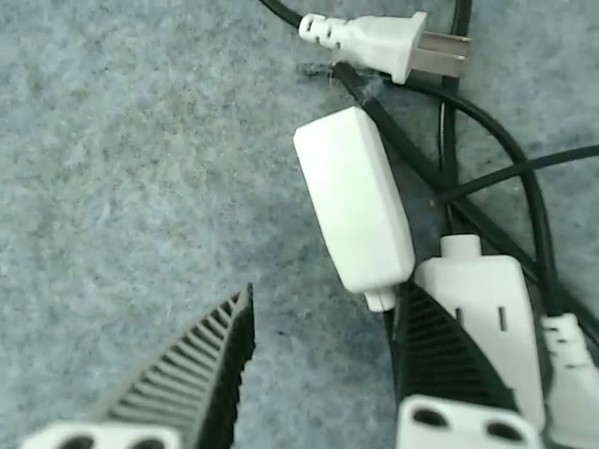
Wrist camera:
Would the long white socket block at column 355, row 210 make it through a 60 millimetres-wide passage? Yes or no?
yes
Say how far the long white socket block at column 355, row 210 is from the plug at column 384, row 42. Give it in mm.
about 53 millimetres
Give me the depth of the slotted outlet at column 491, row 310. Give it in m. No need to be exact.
about 0.12 metres
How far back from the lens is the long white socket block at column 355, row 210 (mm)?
about 113 millimetres
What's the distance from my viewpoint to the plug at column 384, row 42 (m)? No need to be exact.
about 0.13 metres
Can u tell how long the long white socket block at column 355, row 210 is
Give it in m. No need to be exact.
about 0.06 metres
